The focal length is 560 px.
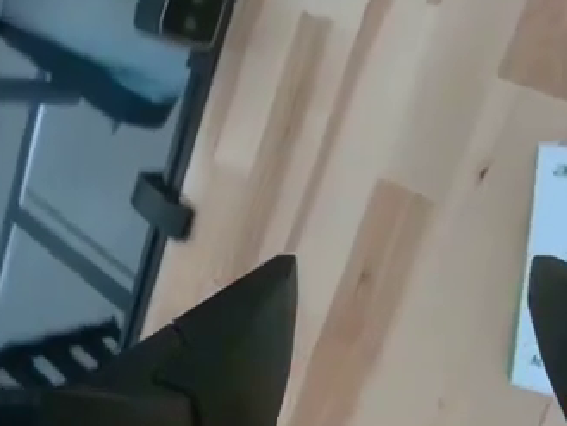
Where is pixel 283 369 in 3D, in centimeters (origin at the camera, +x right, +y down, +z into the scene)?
(0.0, 2.6, 9.6)

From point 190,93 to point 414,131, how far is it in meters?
0.174

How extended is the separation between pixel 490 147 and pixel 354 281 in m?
0.115

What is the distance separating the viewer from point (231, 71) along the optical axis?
38.3 centimetres

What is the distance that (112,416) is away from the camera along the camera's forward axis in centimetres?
4.6

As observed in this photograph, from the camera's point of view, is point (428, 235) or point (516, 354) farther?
point (428, 235)

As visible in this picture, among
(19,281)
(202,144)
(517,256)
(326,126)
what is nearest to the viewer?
(517,256)

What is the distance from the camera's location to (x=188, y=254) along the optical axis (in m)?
0.421

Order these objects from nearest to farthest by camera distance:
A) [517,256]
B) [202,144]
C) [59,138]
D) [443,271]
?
1. [517,256]
2. [443,271]
3. [202,144]
4. [59,138]

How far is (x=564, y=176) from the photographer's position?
24.6 centimetres

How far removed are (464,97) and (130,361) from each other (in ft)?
0.850

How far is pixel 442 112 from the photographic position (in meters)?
0.295

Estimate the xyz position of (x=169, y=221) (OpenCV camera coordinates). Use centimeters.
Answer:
(-8.0, 0.6, 41.7)

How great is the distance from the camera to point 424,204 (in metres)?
0.306

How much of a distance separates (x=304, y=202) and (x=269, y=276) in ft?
0.861

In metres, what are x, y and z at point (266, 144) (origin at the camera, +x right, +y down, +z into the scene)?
(-0.010, -0.045, 0.370)

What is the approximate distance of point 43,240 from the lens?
6.567 feet

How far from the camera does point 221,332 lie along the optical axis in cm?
7.4

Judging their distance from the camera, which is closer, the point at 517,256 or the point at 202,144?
the point at 517,256

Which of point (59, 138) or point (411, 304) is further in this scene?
point (59, 138)

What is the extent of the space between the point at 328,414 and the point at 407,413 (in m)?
0.056

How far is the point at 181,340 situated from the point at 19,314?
7.380 feet

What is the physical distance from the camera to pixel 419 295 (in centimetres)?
31.3
